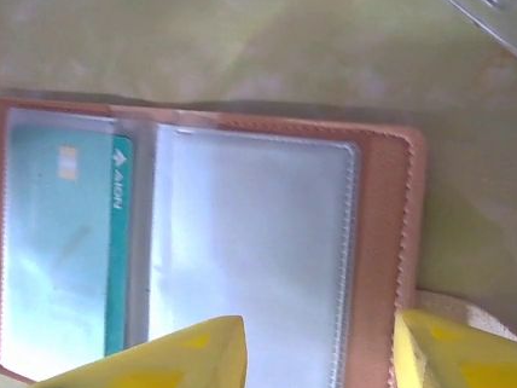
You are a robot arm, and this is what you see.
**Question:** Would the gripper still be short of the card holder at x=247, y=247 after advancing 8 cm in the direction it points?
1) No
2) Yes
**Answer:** 1) No

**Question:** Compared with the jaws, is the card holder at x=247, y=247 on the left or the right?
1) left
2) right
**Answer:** 1) left

